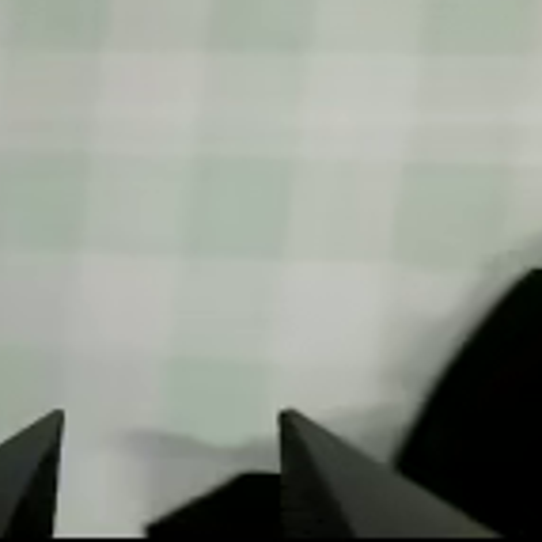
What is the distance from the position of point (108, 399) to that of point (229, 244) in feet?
0.27

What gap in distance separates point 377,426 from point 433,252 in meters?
0.07

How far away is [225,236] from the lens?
35.1 centimetres

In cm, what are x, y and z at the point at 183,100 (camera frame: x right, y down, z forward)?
(-3.5, -6.9, 34.8)

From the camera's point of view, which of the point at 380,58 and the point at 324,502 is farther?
the point at 380,58

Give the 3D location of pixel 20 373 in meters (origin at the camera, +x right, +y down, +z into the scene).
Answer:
(-0.104, 0.043, 0.354)

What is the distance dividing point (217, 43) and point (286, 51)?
2.7cm

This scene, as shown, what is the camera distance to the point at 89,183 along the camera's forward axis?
1.150ft

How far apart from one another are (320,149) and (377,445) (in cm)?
11.9

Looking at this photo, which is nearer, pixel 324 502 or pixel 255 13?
pixel 324 502

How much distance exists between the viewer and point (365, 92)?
346 mm

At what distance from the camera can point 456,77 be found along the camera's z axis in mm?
344

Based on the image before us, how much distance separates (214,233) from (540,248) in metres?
0.13

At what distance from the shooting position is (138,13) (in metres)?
0.35

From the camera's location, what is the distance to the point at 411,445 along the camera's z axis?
1.156 ft

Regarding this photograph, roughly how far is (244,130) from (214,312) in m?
0.07

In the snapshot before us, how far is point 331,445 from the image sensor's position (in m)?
0.17

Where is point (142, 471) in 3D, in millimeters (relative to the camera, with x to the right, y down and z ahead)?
(-53, 83, 355)

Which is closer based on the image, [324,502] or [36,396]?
[324,502]

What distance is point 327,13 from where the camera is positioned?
344 mm

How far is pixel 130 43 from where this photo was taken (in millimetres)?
346
